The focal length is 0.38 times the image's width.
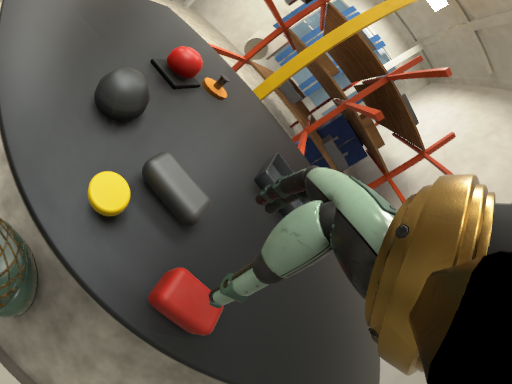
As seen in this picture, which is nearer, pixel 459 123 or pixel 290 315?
pixel 290 315

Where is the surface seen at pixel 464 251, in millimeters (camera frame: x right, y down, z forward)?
(41, 12, 21)

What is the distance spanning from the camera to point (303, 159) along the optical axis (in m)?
1.094

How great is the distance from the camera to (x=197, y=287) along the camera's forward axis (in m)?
0.209

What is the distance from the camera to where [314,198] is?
0.306 ft

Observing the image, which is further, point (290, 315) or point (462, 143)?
point (462, 143)

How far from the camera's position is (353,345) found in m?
0.525

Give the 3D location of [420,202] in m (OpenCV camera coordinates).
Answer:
(0.044, 0.003, 0.039)

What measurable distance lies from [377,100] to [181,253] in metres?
4.294

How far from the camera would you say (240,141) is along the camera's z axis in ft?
1.971

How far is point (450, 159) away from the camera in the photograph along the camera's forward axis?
7.044 ft

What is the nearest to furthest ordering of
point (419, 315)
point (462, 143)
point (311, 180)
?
point (419, 315), point (311, 180), point (462, 143)

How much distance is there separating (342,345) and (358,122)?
286.8 cm

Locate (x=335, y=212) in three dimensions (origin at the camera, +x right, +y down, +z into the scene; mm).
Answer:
(31, 8, 71)

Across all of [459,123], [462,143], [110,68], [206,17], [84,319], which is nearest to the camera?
[110,68]

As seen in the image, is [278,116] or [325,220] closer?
[325,220]

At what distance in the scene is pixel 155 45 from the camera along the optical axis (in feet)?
1.597

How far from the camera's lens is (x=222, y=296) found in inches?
4.05

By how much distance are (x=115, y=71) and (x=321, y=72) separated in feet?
10.173

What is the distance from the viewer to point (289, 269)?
8.1cm

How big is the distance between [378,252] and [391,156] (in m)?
4.921

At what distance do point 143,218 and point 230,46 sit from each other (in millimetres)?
7836

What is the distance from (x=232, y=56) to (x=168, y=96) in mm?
2085
